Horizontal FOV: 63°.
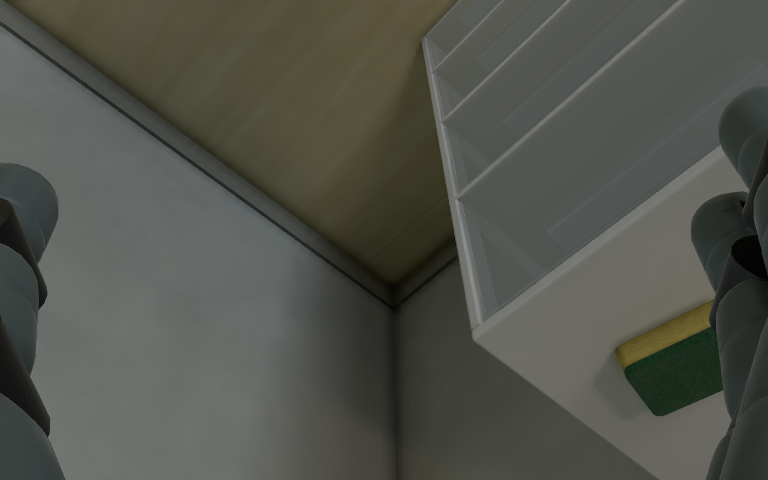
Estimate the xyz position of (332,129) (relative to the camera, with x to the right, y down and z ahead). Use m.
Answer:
(-0.112, -0.240, 1.357)

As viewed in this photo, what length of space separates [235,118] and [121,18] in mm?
287

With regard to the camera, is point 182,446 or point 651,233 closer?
point 651,233

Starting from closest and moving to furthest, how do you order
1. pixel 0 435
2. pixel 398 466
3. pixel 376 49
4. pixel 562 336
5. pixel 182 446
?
pixel 0 435
pixel 562 336
pixel 182 446
pixel 398 466
pixel 376 49

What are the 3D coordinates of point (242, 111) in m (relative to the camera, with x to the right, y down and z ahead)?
(-0.302, -0.274, 1.334)

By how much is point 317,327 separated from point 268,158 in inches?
15.70

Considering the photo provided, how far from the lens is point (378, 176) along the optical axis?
1.42 meters

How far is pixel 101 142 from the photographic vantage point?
3.811 ft

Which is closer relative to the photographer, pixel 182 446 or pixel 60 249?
pixel 182 446

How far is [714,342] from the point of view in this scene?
1.552 feet

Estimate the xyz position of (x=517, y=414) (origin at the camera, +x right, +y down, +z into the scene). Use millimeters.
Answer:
(215, 281, 1009)

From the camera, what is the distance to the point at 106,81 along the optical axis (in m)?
1.28

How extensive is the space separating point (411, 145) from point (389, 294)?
395 mm

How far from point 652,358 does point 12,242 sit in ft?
1.56

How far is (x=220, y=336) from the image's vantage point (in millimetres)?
1058

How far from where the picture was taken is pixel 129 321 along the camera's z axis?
3.086ft

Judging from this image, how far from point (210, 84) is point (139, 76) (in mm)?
145

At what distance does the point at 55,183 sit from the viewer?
1013 mm

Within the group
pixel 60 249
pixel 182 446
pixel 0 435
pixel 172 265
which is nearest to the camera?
pixel 0 435

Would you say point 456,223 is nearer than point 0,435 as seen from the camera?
No

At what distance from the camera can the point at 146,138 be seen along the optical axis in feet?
4.17

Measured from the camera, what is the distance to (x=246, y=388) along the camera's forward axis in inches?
40.31

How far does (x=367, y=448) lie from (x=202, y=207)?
56.9cm
